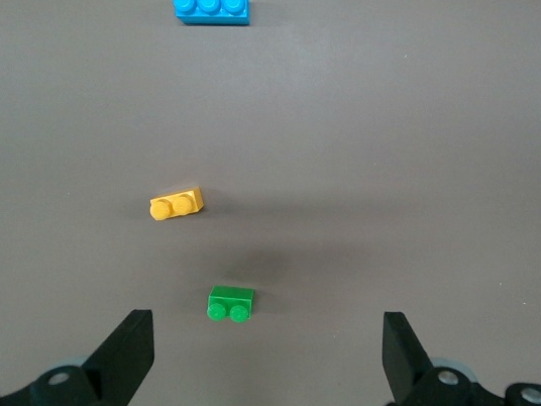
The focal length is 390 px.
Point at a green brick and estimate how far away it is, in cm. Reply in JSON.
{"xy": [231, 304], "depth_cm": 56.3}
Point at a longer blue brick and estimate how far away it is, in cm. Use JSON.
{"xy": [211, 7], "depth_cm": 50.2}
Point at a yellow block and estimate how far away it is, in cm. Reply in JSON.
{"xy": [177, 204], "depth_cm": 53.4}
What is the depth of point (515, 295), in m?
0.618
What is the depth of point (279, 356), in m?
0.625
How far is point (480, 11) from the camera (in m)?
0.553
